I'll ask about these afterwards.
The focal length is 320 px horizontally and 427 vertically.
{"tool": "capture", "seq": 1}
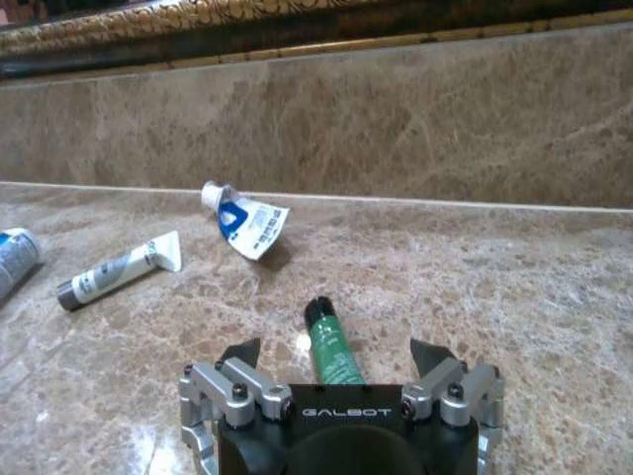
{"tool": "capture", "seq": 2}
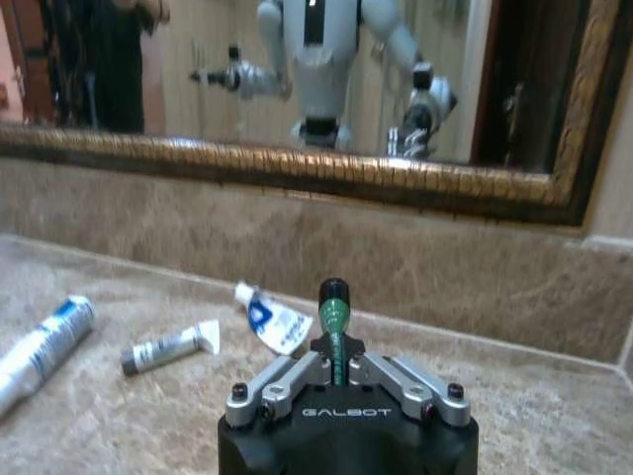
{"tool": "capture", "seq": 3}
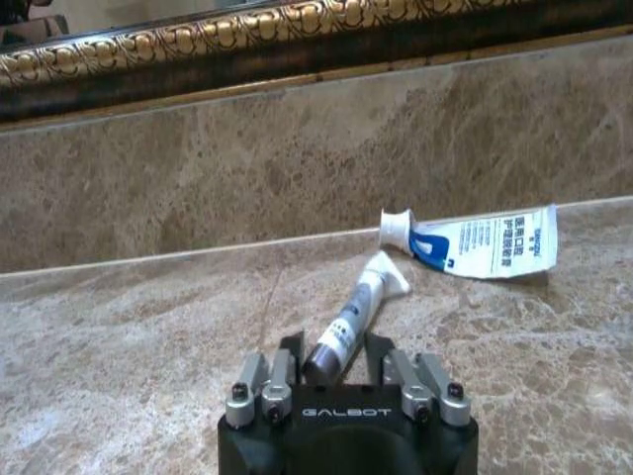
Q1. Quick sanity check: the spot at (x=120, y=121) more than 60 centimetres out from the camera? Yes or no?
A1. No.

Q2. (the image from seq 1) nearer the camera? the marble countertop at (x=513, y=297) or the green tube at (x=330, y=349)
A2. green tube

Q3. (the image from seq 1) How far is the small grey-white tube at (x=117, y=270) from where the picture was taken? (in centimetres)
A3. 31.8

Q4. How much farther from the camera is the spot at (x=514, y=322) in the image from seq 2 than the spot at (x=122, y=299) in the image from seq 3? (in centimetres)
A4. 11.3

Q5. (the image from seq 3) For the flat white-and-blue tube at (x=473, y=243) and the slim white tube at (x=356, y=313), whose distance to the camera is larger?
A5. flat white-and-blue tube

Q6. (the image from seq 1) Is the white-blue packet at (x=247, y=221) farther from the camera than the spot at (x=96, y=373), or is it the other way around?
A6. white-blue packet at (x=247, y=221)

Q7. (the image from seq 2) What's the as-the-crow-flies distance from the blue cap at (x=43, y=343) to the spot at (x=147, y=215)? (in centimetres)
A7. 22.6

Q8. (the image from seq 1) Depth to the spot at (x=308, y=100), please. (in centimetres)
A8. 35.3

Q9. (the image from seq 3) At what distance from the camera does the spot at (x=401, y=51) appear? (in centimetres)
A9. 30.9

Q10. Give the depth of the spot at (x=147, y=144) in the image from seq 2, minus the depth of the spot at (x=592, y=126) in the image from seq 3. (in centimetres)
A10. 17.8

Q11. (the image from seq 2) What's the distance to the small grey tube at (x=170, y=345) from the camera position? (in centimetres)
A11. 39.6

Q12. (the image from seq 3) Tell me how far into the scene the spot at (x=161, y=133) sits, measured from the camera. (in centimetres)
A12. 33.7

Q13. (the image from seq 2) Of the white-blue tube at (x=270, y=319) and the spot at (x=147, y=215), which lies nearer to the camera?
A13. white-blue tube at (x=270, y=319)

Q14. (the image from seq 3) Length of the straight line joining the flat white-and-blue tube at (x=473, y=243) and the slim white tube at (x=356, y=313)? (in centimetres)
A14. 13.2

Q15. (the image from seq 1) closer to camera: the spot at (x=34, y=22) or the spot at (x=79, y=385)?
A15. spot at (x=79, y=385)

